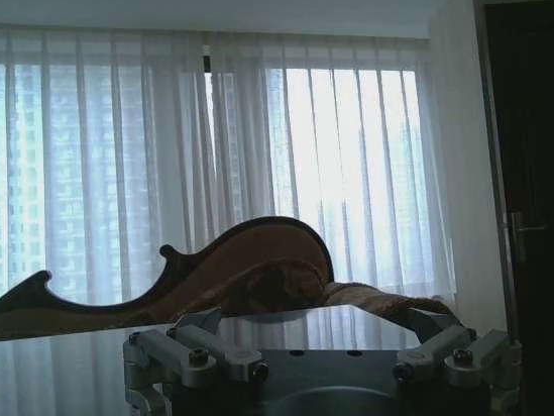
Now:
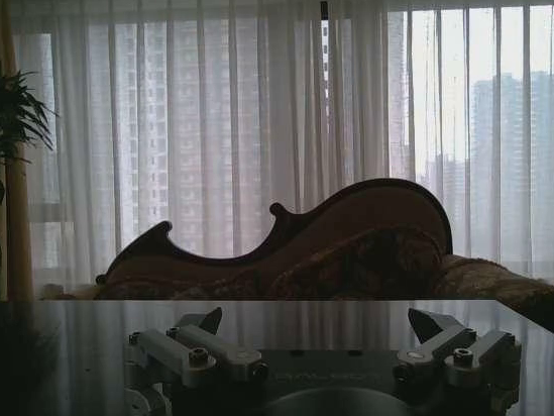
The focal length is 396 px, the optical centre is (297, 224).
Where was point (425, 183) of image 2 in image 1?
[306, 219]
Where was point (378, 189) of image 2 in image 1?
[265, 226]
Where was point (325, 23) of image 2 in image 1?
[208, 75]
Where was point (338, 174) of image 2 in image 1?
[227, 216]
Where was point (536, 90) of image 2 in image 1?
[392, 139]
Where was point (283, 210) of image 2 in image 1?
[173, 251]
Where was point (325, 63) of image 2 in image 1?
[210, 112]
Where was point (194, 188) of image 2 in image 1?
[73, 238]
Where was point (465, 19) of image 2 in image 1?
[332, 78]
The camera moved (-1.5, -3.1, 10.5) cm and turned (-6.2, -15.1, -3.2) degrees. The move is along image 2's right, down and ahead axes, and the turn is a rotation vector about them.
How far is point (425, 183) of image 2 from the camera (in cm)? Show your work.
Same point in image 1: (306, 219)
Lens distortion: small
Without the rotation = (306, 219) rotated by (6.2, 15.1, 3.2) degrees = (416, 178)
Shift in x = 416 − 425 = -9 px, too small to triangulate
Estimated depth ≈ 237.5 cm
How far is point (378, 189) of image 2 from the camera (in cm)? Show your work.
Same point in image 1: (265, 226)
Lens distortion: small
Without the rotation = (265, 226) rotated by (6.2, 15.1, 3.2) degrees = (372, 184)
Shift in x = 372 − 378 = -6 px, too small to triangulate
Estimated depth ≈ 179.7 cm
